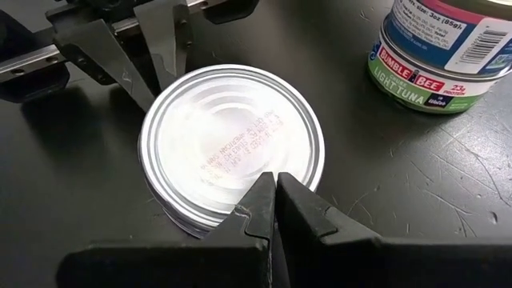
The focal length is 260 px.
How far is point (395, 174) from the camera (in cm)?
16.0
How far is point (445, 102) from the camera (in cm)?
17.3
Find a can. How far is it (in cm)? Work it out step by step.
Position in the image: (232, 128)
Edge pixels: (145, 175), (310, 107)
Apparent span = √((310 - 145)² + (175 - 107)²) = 178 px
True span ≈ 7.9 cm
Depth = focal length × true span / apparent span = 260 × 7.9 / 178 = 11.5 cm
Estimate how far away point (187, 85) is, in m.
0.122
